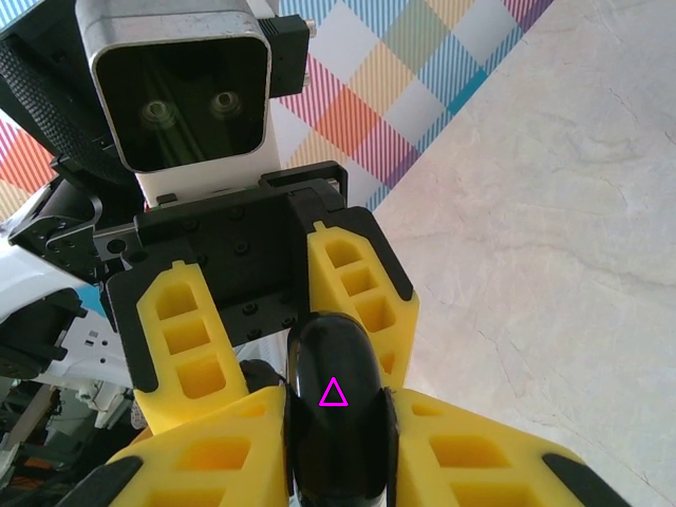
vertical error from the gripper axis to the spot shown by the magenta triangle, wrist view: up 1.2 cm
